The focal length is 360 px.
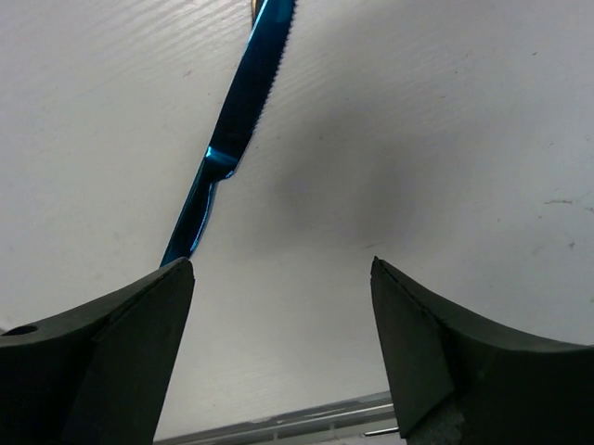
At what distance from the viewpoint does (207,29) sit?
0.581ft

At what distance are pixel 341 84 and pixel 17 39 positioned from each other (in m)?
0.168

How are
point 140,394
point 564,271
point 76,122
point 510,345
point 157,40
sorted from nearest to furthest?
point 510,345 < point 140,394 < point 157,40 < point 76,122 < point 564,271

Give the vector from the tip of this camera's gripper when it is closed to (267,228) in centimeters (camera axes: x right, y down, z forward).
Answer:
(-1.3, -1.6, 8.8)

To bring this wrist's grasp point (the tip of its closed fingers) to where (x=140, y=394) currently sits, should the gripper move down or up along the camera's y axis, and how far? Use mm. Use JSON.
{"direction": "down", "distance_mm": 30}

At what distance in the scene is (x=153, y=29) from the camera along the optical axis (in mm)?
178

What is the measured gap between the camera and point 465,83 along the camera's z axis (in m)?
0.184

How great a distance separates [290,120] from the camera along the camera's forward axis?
0.199 meters

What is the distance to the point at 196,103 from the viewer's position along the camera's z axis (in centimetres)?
19.7

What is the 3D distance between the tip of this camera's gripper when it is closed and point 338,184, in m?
0.087

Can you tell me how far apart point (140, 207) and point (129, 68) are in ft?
0.278

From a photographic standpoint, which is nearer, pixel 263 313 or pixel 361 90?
pixel 361 90

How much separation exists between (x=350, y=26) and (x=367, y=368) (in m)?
0.258

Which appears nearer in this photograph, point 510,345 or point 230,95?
point 510,345

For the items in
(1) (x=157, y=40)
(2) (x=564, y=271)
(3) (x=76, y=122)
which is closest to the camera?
(1) (x=157, y=40)

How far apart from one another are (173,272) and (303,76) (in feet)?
0.396

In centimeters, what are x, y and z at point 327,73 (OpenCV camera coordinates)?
(1.5, -7.9, 18.5)

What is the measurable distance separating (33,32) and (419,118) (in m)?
0.204

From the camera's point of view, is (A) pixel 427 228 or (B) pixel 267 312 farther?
(B) pixel 267 312

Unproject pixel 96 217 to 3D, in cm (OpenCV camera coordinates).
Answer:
(-13.4, -0.7, 24.0)

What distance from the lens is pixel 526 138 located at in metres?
0.197

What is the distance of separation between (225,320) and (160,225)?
0.093m

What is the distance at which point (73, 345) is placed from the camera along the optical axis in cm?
7.0

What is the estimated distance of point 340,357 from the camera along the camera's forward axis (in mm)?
302

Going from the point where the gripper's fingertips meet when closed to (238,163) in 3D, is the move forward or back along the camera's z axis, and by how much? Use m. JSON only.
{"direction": "forward", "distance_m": 0.064}

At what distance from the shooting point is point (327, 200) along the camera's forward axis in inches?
8.84

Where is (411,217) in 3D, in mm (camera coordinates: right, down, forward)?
(72, -7, 228)
